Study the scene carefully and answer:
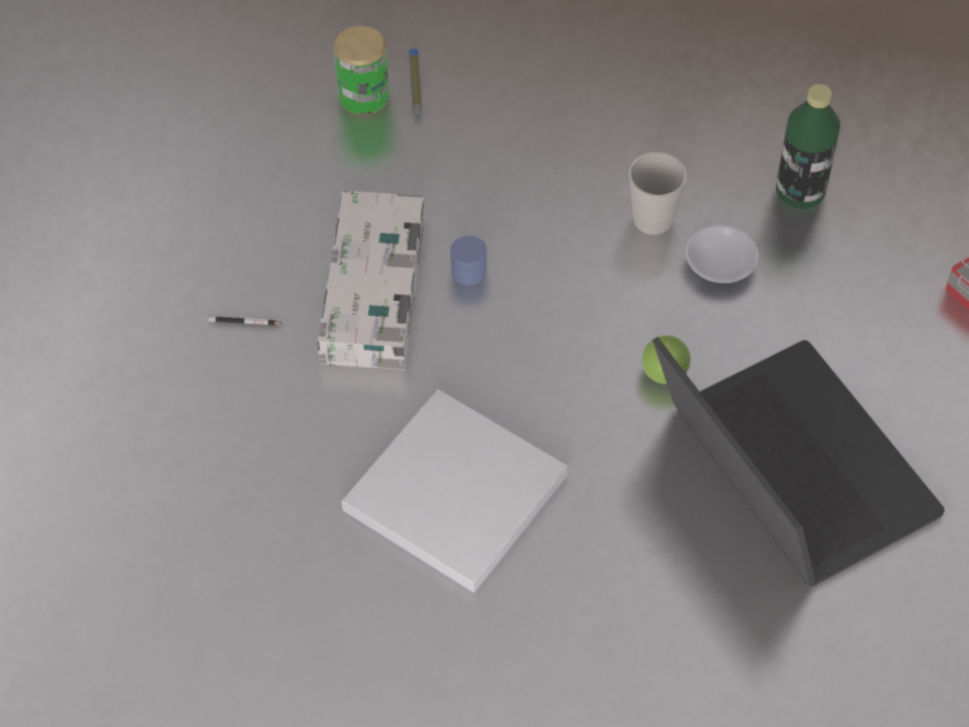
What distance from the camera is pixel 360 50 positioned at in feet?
9.006

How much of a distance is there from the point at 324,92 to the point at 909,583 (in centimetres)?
108.8

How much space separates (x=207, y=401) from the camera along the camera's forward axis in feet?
8.371

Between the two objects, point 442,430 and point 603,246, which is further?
point 603,246

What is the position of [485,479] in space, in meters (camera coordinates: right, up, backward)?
(0.002, -0.143, -2.455)

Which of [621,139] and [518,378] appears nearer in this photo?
[518,378]

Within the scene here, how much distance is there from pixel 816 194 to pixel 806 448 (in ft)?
1.311

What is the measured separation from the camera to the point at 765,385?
254.6 cm

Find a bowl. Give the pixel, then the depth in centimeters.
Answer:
[722,254], 267.6 centimeters

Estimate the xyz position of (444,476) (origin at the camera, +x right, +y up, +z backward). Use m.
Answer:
(-0.050, -0.140, -2.457)

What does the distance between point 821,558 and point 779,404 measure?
22.5 cm

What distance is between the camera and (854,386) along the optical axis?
255.9cm

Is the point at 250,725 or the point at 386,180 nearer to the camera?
the point at 250,725

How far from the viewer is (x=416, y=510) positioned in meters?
2.430

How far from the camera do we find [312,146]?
279.2 cm

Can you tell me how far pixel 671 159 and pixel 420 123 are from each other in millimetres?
382

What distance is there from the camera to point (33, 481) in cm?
248.6

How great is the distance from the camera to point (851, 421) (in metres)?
2.515

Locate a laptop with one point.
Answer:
(805, 458)
